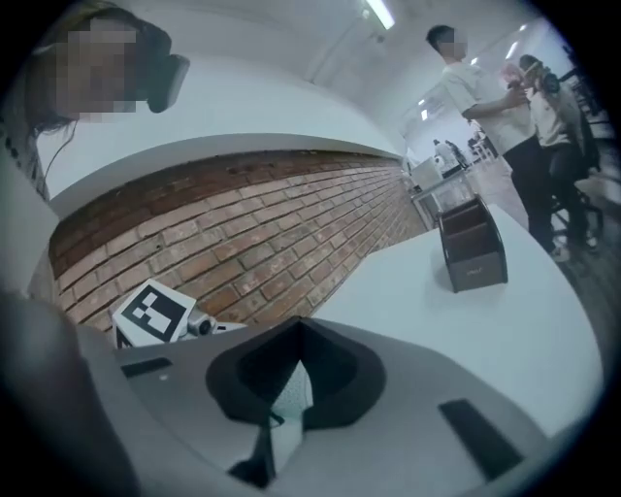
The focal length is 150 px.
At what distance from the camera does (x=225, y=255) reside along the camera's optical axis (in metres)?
0.41

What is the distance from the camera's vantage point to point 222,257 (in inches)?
15.71

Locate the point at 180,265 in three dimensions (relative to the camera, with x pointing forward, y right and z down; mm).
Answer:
(332, -342, 46)

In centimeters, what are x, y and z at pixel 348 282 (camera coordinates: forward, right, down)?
(55.7, 17.2, 13.5)

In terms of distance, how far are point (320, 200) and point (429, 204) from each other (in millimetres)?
2736

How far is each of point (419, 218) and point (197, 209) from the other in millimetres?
2210

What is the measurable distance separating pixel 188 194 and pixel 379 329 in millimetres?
646

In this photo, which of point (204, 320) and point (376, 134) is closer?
point (204, 320)

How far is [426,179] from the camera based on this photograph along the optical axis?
1.41 metres

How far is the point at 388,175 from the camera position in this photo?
4.831 ft

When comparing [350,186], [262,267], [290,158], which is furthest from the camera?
[350,186]

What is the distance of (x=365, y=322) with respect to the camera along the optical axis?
0.969 ft

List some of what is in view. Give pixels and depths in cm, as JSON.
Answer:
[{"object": "brick wall", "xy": [244, 242], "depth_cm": 44.7}]

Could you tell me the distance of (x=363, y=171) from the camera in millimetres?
1102

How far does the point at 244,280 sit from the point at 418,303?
44.3cm

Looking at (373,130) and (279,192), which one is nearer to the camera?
(279,192)

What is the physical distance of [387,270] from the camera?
0.45 metres

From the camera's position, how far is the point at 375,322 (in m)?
0.28
